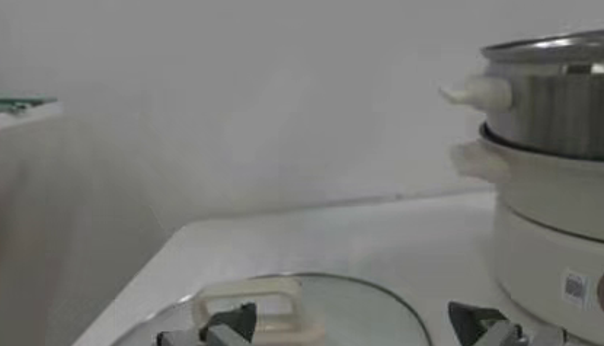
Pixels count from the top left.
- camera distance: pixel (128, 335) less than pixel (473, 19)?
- Yes.
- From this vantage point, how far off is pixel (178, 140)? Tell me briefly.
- Roughly 75.4 cm.
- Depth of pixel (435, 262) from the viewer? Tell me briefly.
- That's 51.5 cm.
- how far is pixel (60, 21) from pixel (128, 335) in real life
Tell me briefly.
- It's about 49.9 cm.
